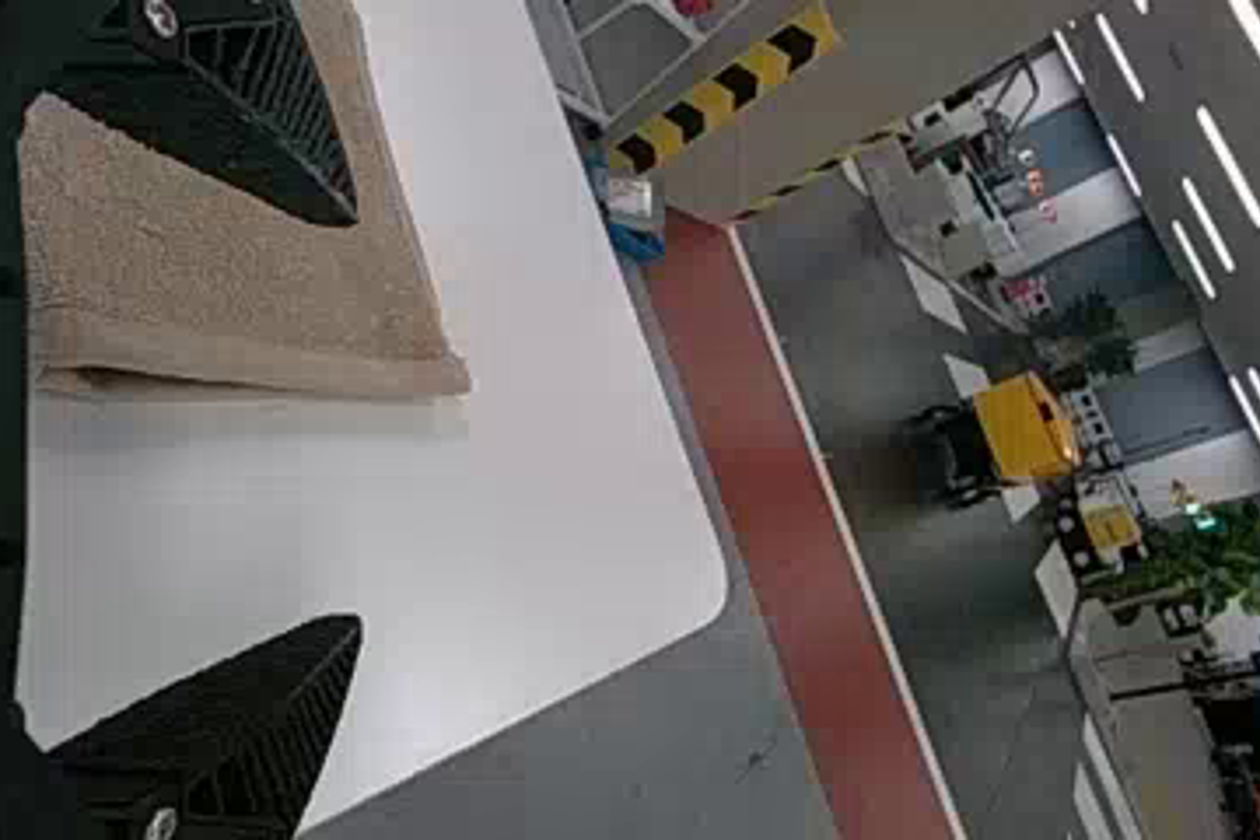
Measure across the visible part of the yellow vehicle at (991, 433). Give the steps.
True size ≈ 51.9 cm
Opposite edges: (979, 397), (1008, 483)
Size in the image = √((1008 - 979)² + (483 - 397)²) = 91 px
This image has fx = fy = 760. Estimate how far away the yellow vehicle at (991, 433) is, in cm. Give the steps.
Distance = focal length × true size / size in the image = 760 × 51.9 / 91 = 433.5 cm
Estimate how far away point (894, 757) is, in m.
2.54
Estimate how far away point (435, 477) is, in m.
0.32
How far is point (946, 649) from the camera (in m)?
3.46
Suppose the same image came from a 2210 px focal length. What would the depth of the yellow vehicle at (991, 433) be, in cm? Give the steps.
Distance = focal length × true size / size in the image = 2210 × 51.9 / 91 = 1260.4 cm
